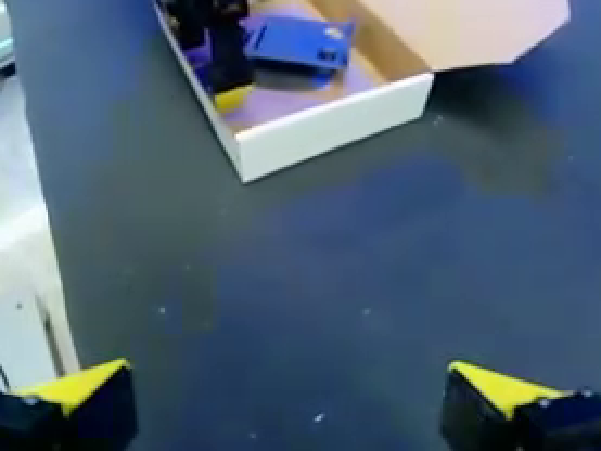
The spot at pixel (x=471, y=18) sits 0.280 meters from the camera.
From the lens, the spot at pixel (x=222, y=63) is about 0.249 meters away.
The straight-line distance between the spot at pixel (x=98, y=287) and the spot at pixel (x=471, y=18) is 0.304 meters.
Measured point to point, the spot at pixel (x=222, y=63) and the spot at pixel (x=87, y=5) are 0.282 meters apart.
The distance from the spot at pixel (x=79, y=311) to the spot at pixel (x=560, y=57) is 0.462 meters.
